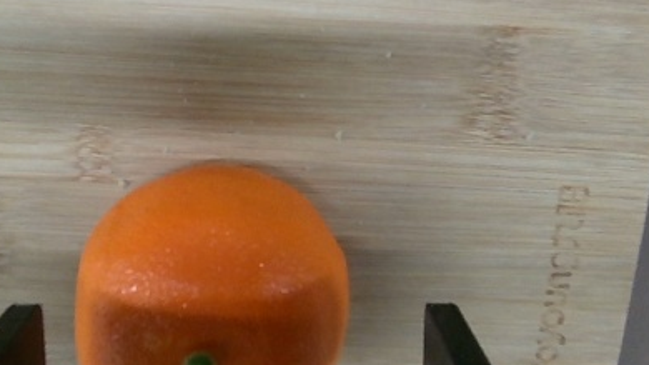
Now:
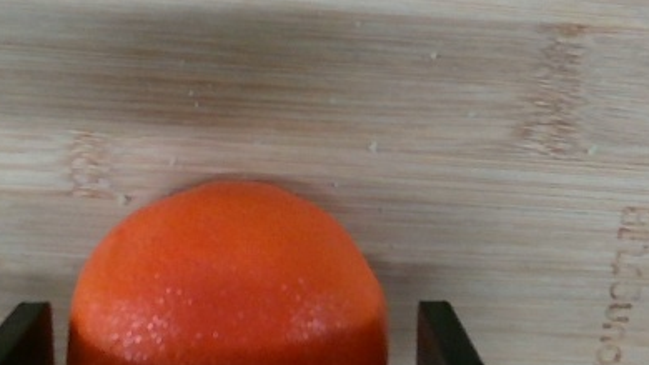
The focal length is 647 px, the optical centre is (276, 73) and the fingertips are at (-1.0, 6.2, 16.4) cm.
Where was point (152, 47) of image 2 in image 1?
[146, 51]
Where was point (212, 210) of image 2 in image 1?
[196, 186]
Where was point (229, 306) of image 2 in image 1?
[209, 261]
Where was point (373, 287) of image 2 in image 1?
[332, 249]
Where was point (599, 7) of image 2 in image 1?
[531, 11]
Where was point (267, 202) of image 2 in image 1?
[243, 179]
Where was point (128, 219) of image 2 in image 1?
[127, 196]
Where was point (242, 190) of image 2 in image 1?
[222, 170]
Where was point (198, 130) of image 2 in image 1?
[187, 123]
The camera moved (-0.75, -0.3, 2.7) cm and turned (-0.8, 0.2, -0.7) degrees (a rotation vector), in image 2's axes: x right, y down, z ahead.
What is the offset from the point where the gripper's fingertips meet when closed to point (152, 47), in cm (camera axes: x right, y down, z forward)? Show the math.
In image 1: (146, 51)
Lens distortion: small
Corrected for the turn = (146, 51) rotated by (0.8, -0.2, 0.7) degrees = (144, 40)
Disparity in x = 144 - 152 = -8 px, too small to triangulate
Depth by eye ~ 16.5 cm
Right of the camera = (x - centre x) * depth / focal length = (152 - 276) * 16.5 / 647 = -3.2 cm
Down from the camera = (y - centre y) * depth / focal length = (47 - 73) * 16.5 / 647 = -0.7 cm
From the fingertips = (right, down, depth) - fingertips = (-3.2, -0.7, 16.5) - (-1.0, 6.2, 16.4) = (-2.2, -6.9, 0.1) cm
If I closed now, would that point be between the fingertips? no
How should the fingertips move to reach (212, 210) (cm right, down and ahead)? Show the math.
In image 1: (196, 186)
Lens distortion: small
Corrected for the turn = (196, 186) rotated by (0.8, -0.2, 0.7) degrees = (193, 176)
Disparity in y = 176 - 210 = -34 px
Pixels from centre = 176 - 73 = 103 px
Depth = (focal length * move down - pixels from centre * move ahead) / disparity = (647 * (-0.3) - 103 * 2.7) / (-34) = (-194.1 - 278.1) / (-34) = -472.2 / (-34) = 13.9 cm
Right of the camera = (x - centre x) * depth / focal length = (212 - 276) * 13.9 / 647 = -1.4 cm
Down from the camera = (y - centre y) * depth / focal length = (210 - 73) * 13.9 / 647 = 2.9 cm
From the fingertips = (right, down, depth) - fingertips = (-1.4, 2.9, 13.9) - (-1.0, 6.2, 16.4) = (-0.4, -3.3, -2.5) cm
If I closed now, would that point be between the fingertips? no
